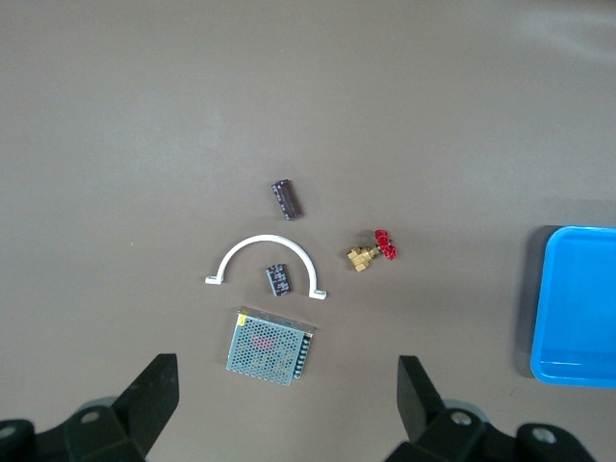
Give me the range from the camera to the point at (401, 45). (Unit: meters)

Roughly 0.584 meters

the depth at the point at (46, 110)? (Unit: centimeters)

Roughly 60.8 centimeters

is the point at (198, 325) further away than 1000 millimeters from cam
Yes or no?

No

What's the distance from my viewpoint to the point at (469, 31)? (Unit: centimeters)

Roughly 57.9 centimeters

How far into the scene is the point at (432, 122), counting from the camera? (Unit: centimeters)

Roughly 59.7 centimeters

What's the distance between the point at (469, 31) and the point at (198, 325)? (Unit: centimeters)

Roughly 65.4 centimeters

